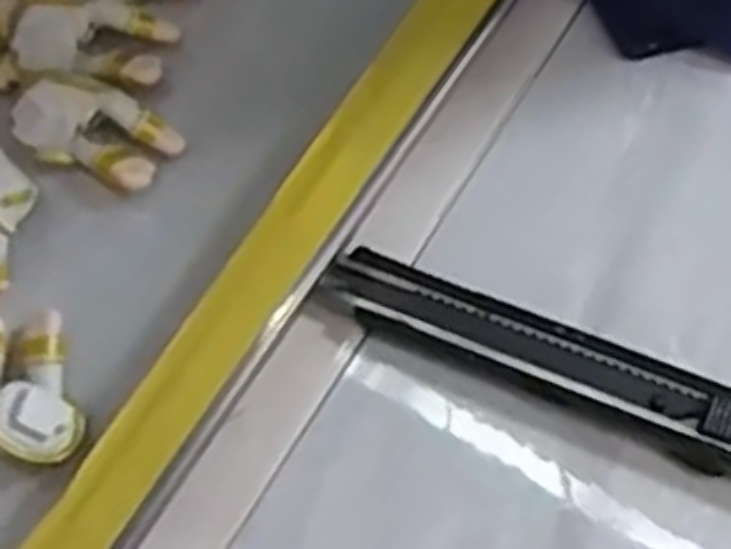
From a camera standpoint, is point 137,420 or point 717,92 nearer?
point 137,420

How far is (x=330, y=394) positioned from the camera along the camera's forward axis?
230 mm

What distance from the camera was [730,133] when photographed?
23.7 cm

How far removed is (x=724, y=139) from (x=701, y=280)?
0.034m

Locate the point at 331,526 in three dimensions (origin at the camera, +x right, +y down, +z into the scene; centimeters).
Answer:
(-0.6, 4.9, 22.3)

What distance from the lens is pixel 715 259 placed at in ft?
0.750

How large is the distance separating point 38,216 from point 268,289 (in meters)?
0.056

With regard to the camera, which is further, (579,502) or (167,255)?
(167,255)

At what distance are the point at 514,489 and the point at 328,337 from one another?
0.049 meters

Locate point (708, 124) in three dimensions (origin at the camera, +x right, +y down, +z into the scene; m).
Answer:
(0.076, -0.033, 0.239)

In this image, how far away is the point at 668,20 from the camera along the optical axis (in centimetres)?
24.3

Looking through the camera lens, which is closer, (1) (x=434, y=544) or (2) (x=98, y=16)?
(1) (x=434, y=544)

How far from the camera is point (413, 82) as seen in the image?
0.228 m

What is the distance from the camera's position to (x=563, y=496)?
21.7cm

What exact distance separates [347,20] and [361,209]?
0.196 ft

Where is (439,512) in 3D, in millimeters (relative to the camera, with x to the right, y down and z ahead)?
(15, 46, 220)

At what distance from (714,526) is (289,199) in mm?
104

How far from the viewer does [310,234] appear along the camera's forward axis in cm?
21.8

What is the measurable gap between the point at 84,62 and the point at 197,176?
3.3cm

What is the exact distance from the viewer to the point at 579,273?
23.2 cm

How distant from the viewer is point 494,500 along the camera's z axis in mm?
219
